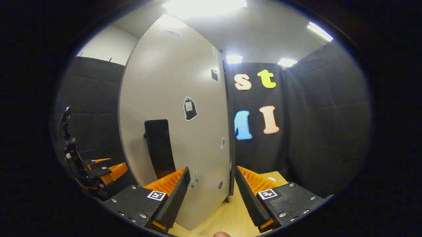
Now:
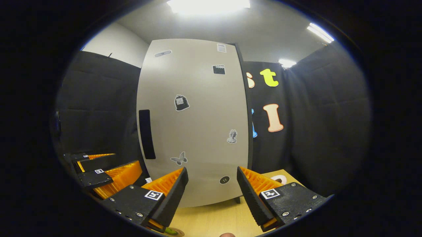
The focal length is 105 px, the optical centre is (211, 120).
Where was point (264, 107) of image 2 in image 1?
[260, 109]
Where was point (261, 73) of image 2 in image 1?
[258, 74]
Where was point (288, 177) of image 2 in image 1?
[281, 180]
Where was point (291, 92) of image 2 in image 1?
[289, 94]
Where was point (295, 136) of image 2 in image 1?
[291, 138]
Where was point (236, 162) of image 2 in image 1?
[219, 166]
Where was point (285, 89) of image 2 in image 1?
[282, 90]
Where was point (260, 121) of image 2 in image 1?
[255, 123]
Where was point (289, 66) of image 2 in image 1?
[288, 67]
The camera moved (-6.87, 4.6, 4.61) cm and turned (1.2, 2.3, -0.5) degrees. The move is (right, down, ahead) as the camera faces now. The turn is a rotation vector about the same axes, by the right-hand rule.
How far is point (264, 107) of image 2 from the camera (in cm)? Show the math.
Same point in image 1: (260, 109)
Lens distortion: too large to triangulate
Estimated depth ≈ 88.5 cm
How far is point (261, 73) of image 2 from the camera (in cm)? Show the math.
Same point in image 1: (258, 74)
Lens distortion: too large to triangulate
Estimated depth ≈ 98.1 cm
